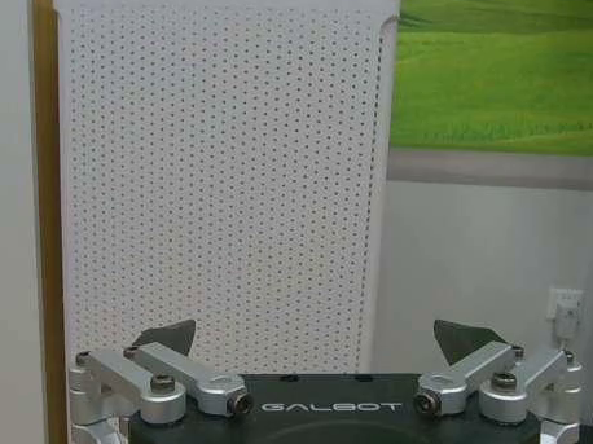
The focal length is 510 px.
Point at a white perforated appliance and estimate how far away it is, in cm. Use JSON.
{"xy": [225, 88], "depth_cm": 80.3}
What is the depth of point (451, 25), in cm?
122.3
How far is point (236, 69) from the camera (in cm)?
79.6
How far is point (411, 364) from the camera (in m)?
1.373
